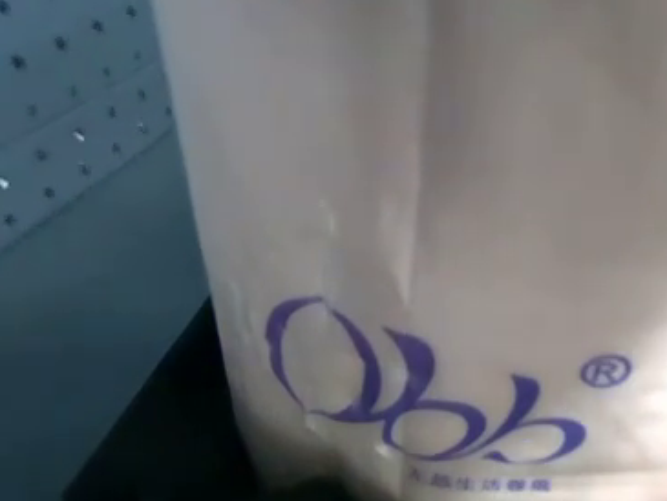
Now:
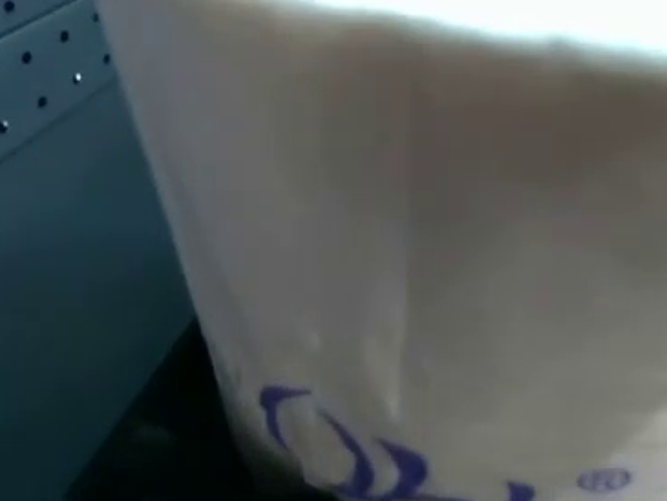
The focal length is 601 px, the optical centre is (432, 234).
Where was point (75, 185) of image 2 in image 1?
[135, 221]
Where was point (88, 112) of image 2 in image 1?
[145, 156]
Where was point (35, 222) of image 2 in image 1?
[102, 252]
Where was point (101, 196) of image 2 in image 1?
[157, 233]
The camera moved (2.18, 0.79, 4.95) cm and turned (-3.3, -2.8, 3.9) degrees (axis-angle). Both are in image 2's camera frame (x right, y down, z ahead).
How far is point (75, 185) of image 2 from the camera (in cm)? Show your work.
Same point in image 1: (135, 221)
Lens distortion: small
With the camera's turn undone = (135, 221) rotated by (3.3, 2.8, -3.9) degrees = (169, 206)
Parallax in x = 169 - 75 = 94 px
Pixels from centre = 169 - 432 = -263 px
Depth = (focal length * move right - pixels from centre * move ahead) / parallax = (601 * 2.18 - (-263) * 4.95) / 94 = (1310.18 - (-1301.85)) / 94 = 2612.03 / 94 = 27.8 cm
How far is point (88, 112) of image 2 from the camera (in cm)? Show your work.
Same point in image 1: (145, 156)
Lens distortion: small
With the camera's turn undone = (145, 156) rotated by (3.3, 2.8, -3.9) degrees = (172, 141)
Parallax in x = 172 - 88 = 84 px
Pixels from centre = 172 - 432 = -260 px
Depth = (focal length * move right - pixels from centre * move ahead) / parallax = (601 * 2.18 - (-260) * 4.95) / 84 = (1310.18 - (-1287)) / 84 = 2597.18 / 84 = 30.9 cm
